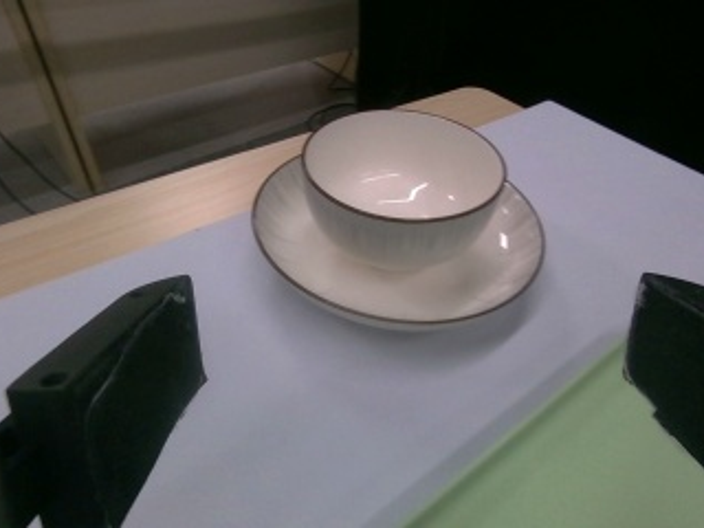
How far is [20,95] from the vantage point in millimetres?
1173

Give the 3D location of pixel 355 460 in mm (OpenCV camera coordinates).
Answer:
(2, 89, 215)

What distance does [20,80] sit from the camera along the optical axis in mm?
1152

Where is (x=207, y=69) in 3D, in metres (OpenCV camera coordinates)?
(-0.419, -0.568, 1.398)

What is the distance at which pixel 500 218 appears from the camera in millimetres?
318

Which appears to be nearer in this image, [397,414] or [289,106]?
[397,414]

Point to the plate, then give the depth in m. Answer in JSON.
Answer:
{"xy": [496, 236], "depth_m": 0.311}

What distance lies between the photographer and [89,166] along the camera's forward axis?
54.89 inches

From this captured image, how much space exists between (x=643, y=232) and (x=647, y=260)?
33 mm

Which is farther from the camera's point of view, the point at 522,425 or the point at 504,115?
the point at 504,115

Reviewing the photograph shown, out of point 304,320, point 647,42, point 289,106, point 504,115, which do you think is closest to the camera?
point 304,320

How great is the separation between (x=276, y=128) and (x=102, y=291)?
1.564 meters

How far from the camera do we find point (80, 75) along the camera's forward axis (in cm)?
122.6

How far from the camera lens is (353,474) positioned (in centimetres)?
21.1

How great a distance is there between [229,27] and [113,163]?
564 millimetres

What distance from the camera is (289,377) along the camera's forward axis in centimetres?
24.4

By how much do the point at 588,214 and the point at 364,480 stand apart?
0.265 m

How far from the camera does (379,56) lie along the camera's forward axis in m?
1.290

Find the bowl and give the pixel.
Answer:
[403,188]
